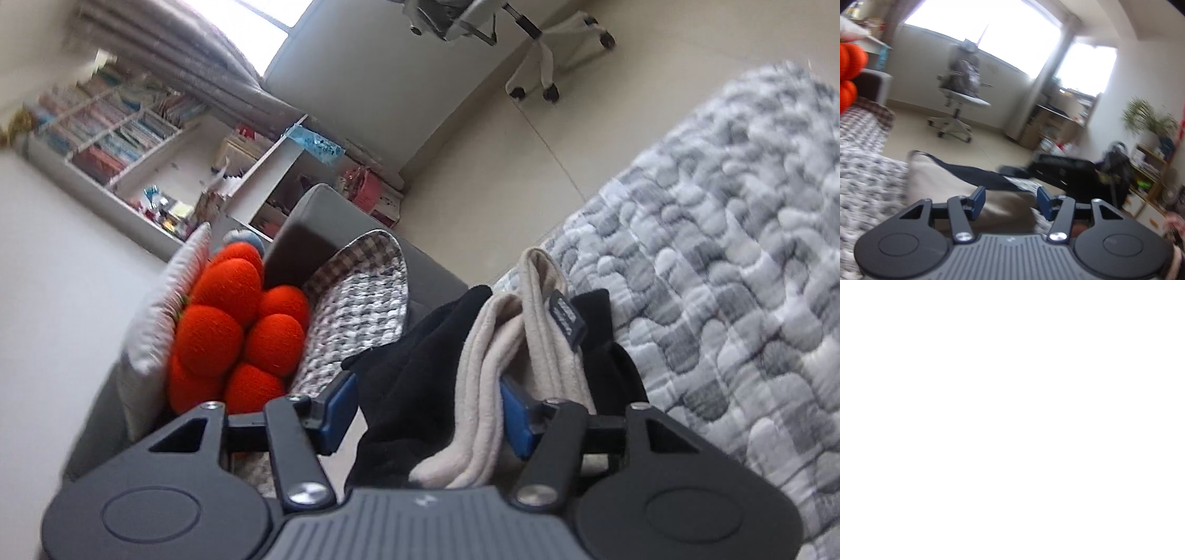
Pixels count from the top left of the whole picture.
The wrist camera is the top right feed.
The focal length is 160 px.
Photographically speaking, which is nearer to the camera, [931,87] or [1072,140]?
[931,87]

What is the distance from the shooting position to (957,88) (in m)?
1.444

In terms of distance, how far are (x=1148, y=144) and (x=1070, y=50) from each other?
6.713 feet

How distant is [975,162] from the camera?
1339mm

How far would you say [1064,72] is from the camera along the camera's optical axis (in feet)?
8.143

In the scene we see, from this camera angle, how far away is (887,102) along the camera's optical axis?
4.891 ft

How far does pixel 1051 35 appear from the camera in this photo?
213.8 centimetres

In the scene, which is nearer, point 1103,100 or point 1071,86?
point 1103,100

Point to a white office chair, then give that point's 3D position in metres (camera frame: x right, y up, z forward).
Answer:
(960, 94), at (-0.459, 0.528, 1.379)

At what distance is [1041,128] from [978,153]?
4.071 ft

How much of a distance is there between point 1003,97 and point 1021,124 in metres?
0.498

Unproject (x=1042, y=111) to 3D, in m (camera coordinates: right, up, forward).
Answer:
(0.476, 0.613, 2.357)

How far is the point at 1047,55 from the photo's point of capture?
2.180 meters

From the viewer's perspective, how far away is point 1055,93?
2501 mm

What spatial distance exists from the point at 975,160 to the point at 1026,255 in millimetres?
1362

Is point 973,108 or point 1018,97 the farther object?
point 1018,97

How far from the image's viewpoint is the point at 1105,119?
168.0 cm

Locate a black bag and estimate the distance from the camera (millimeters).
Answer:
(1077, 172), 184 millimeters

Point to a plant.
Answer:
(1148,118)

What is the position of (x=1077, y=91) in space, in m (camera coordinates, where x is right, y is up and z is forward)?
(0.984, 0.908, 2.127)

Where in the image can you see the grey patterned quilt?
(868, 172)
